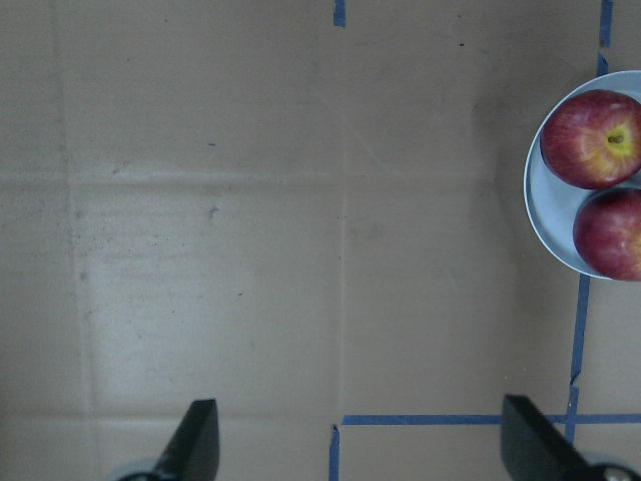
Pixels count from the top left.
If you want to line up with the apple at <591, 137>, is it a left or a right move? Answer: Right.
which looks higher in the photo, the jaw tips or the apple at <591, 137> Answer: The apple at <591, 137>.
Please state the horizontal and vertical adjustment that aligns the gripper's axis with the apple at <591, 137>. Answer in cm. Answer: 19.2 cm right / 11.7 cm up.
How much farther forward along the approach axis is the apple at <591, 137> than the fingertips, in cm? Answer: Approx. 21.0 cm.
